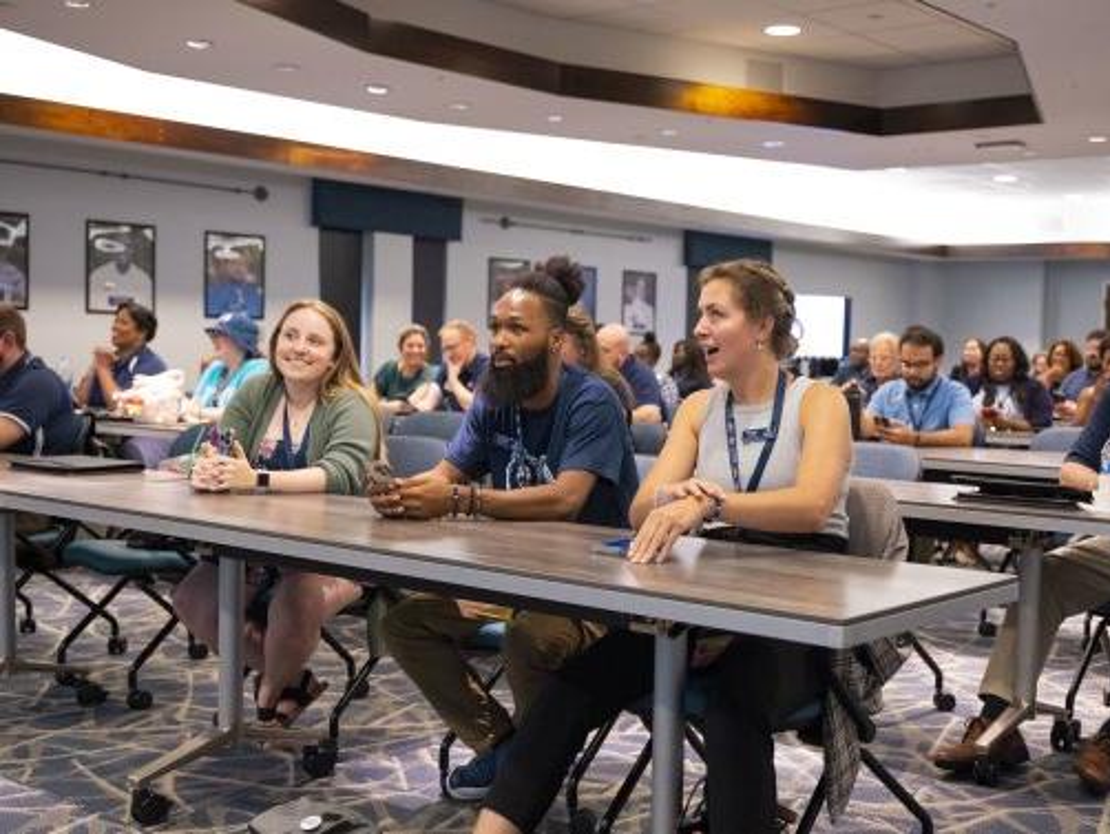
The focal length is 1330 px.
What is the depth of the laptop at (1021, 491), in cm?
373.6
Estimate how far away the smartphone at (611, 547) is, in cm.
263.5
